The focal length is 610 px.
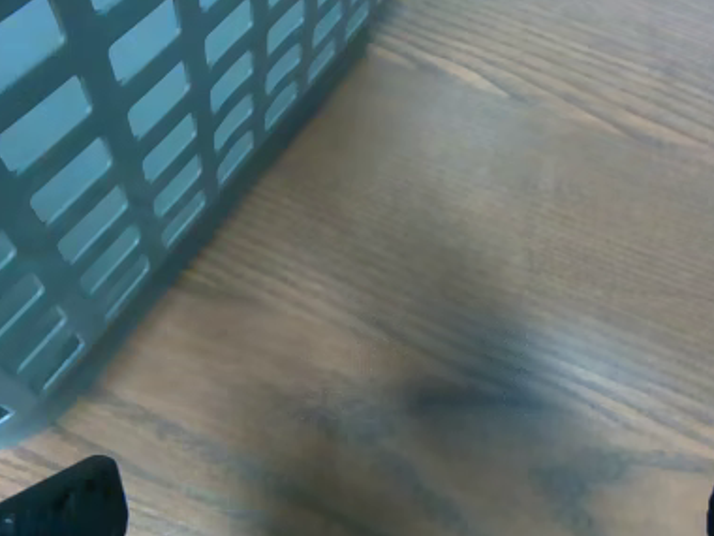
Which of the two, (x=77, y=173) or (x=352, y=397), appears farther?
(x=352, y=397)

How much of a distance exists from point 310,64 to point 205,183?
0.079 metres

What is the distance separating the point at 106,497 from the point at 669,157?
1.145 ft

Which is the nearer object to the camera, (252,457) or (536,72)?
(252,457)

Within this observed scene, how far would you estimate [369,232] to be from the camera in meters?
0.309

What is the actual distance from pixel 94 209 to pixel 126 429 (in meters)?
0.102

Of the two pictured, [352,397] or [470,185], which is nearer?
[352,397]

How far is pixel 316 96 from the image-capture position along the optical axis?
320 mm

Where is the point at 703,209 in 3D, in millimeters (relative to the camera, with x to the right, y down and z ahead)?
(196, -33, 328)

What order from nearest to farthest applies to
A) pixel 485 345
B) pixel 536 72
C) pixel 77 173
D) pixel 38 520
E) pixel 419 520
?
1. pixel 38 520
2. pixel 77 173
3. pixel 419 520
4. pixel 485 345
5. pixel 536 72

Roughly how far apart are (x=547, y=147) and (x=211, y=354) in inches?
8.46

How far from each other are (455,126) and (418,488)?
0.656 feet

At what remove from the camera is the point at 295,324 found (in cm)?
28.2

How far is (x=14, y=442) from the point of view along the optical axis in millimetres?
250

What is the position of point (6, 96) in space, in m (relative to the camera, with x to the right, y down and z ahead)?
(-0.076, -0.037, 0.140)

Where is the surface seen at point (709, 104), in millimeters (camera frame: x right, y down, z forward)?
(225, -105, 370)

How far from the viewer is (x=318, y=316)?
11.21 inches

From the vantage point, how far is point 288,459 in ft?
0.829

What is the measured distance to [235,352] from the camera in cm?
27.4

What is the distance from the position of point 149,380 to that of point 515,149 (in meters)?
0.225

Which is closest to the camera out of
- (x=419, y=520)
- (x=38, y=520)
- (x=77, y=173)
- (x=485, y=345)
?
(x=38, y=520)

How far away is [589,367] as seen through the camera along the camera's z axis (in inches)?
10.94

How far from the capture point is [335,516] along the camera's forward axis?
0.796 feet
